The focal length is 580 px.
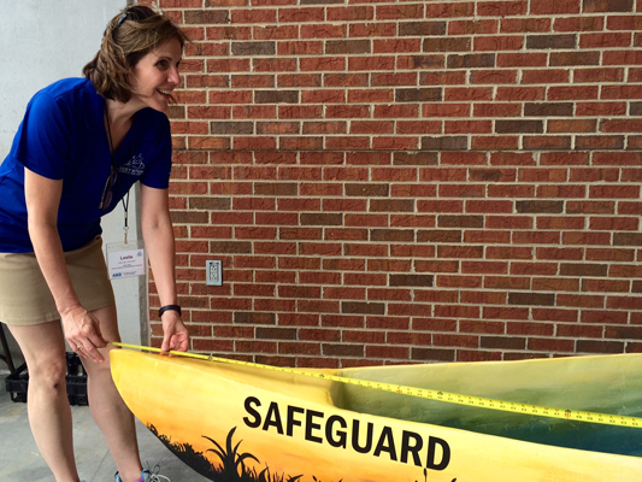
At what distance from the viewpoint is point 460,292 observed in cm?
315

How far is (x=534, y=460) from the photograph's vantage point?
5.18 feet

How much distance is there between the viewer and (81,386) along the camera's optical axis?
3.11 m

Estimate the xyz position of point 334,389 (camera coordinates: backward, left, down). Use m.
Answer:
(-1.99, -0.04, 0.51)

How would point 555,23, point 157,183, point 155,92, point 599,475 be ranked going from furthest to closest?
point 555,23, point 157,183, point 155,92, point 599,475

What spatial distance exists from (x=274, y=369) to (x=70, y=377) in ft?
5.46

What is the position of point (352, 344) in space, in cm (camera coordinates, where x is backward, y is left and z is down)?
(-327, -17, 58)

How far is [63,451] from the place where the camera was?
6.93 feet

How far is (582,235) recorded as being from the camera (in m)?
3.05

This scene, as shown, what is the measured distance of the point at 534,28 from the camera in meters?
2.88

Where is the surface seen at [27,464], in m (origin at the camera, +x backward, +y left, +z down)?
(-2.58, 1.32, 1.00)

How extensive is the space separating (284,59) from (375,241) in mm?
1064

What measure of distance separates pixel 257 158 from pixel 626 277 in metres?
2.04

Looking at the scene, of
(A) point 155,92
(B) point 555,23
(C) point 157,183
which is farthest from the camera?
(B) point 555,23

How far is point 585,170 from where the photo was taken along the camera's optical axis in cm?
298

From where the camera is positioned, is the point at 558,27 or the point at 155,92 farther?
the point at 558,27

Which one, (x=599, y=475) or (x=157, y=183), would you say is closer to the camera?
(x=599, y=475)

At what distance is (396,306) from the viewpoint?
3.20m

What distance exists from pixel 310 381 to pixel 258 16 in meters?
1.94

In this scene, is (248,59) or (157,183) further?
(248,59)

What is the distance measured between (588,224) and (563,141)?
0.45 metres

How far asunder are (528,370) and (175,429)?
126 centimetres

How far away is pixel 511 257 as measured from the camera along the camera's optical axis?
309 centimetres
